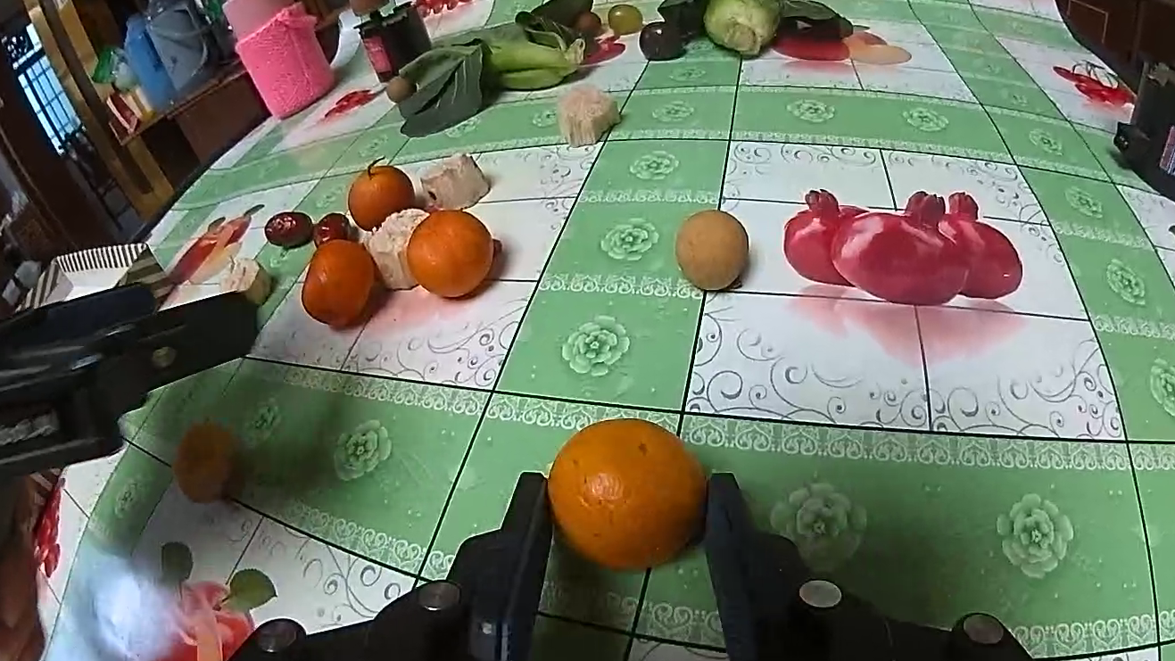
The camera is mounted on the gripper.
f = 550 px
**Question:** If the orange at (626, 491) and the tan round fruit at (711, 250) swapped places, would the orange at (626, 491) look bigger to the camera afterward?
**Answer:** No

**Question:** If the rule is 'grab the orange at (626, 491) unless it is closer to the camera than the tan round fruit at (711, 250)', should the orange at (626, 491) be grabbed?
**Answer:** No

